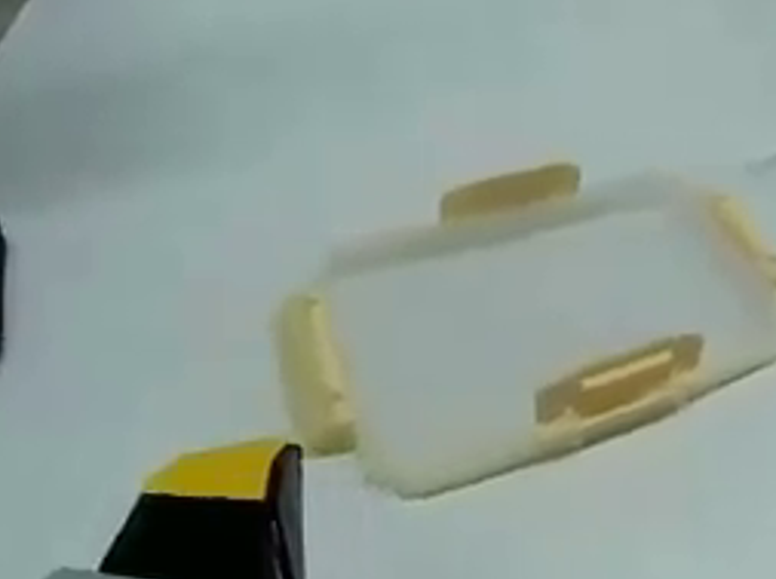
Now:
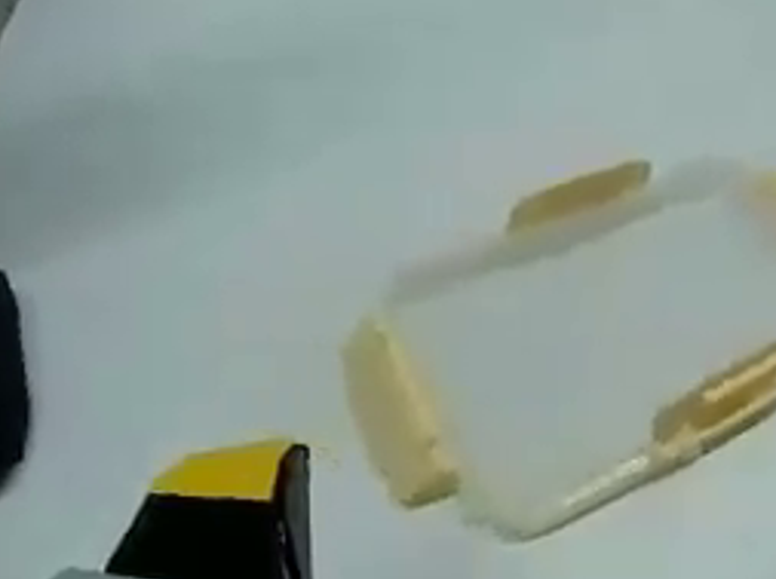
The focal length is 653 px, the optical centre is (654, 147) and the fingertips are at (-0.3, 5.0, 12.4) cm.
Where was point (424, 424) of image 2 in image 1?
[333, 383]
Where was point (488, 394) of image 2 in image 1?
[398, 364]
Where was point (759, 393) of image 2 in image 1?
[647, 389]
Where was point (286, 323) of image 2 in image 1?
[233, 286]
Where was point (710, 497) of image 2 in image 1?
[601, 484]
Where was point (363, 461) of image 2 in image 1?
[281, 410]
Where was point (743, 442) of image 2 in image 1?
[639, 437]
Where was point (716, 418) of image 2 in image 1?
[601, 407]
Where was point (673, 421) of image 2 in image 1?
[554, 403]
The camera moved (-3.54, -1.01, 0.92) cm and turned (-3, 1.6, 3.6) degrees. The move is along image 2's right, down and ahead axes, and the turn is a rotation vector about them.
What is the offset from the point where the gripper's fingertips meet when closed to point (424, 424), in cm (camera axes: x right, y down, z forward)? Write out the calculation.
In image 1: (333, 383)
Lens distortion: too large to triangulate
Depth ≈ 18.0 cm
Right of the camera ≈ -7.1 cm
Down from the camera ≈ 8.6 cm
From the fingertips = (right, down, depth) - fingertips = (-7.1, 8.6, 18.0) - (-0.3, 5.0, 12.4) = (-6.8, 3.6, 5.6) cm
Is that point where the fingertips would close? no
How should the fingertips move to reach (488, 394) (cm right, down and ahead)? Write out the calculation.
In image 1: (398, 364)
Lens distortion: too large to triangulate
Depth ≈ 20.0 cm
Right of the camera ≈ -5.5 cm
Down from the camera ≈ 8.2 cm
From the fingertips = (right, down, depth) - fingertips = (-5.5, 8.2, 20.0) - (-0.3, 5.0, 12.4) = (-5.2, 3.2, 7.6) cm
Is that point where the fingertips would close? no
